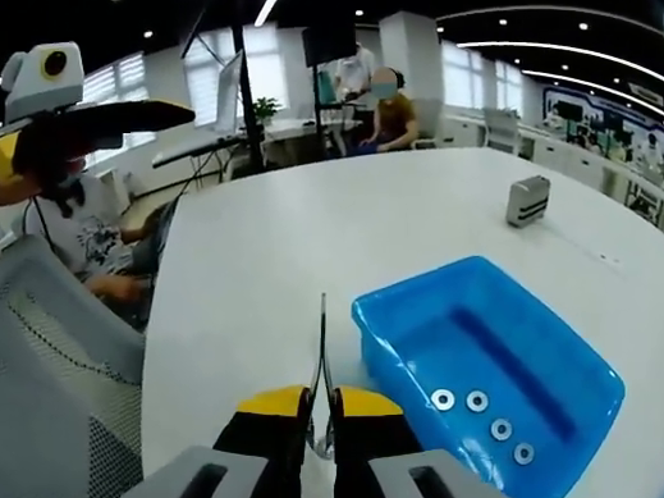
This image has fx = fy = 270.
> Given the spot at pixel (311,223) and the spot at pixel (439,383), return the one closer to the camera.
the spot at pixel (439,383)
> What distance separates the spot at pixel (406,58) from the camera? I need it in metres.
roughly 2.83 m
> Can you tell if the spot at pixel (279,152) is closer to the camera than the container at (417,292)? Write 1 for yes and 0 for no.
0
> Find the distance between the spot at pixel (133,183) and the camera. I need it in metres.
roughly 3.23 m
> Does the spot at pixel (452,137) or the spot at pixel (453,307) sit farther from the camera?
the spot at pixel (452,137)
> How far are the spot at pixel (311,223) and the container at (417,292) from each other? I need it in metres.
roughly 0.24 m
